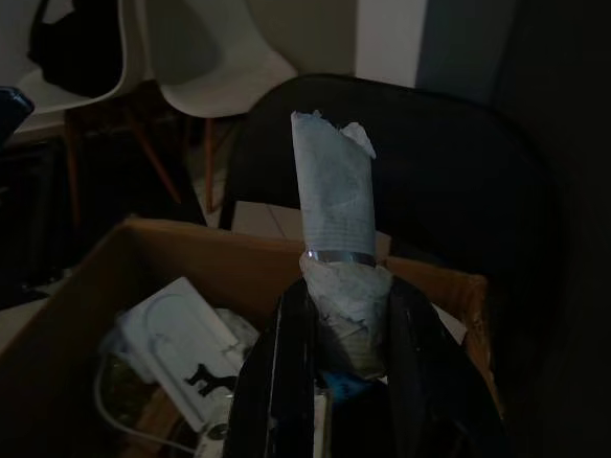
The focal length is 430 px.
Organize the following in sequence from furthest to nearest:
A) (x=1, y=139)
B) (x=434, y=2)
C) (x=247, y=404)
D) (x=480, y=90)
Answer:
(x=480, y=90) → (x=434, y=2) → (x=1, y=139) → (x=247, y=404)

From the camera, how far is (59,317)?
482mm

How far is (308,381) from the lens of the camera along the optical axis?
72 mm

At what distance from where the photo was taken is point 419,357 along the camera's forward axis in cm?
7.3

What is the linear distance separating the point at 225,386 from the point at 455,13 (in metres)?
0.50

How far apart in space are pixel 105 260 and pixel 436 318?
0.54 meters

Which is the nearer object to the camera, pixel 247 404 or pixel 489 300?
pixel 247 404

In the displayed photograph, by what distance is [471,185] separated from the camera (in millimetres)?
459

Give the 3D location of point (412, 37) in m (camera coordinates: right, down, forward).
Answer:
(0.122, -0.218, 0.478)

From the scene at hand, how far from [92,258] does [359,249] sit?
51.0cm

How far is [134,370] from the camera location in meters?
0.53

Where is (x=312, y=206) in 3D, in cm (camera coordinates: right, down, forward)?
(0.1, -0.5, 9.2)

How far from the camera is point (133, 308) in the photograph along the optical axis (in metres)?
0.55

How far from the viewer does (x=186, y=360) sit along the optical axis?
523 millimetres

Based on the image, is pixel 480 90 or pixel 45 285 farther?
pixel 45 285

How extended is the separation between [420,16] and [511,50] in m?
0.14

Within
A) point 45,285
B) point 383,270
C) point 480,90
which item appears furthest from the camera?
point 45,285

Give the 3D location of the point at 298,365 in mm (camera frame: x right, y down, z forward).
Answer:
(-1, 24, 73)

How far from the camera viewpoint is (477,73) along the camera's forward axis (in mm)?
523

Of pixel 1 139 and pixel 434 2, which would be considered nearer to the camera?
pixel 1 139

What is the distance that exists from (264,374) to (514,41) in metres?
0.56

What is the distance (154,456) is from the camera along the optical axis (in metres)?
0.49
